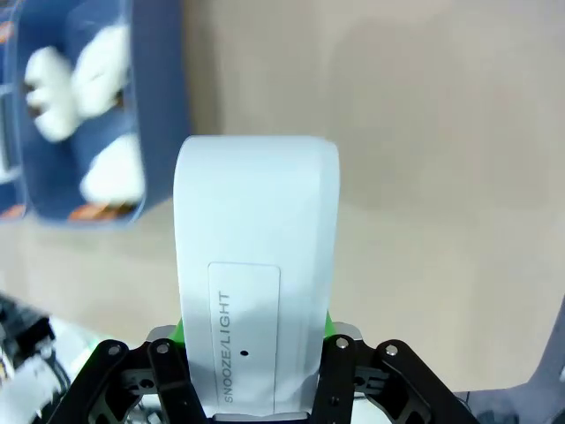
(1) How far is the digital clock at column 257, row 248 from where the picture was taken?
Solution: 9 centimetres
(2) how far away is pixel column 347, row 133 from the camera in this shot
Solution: 27 centimetres
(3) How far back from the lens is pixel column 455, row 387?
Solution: 31 centimetres
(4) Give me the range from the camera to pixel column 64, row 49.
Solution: 31 centimetres
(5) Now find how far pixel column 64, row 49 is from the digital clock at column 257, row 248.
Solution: 43 centimetres
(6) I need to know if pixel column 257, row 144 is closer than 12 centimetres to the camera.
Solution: Yep
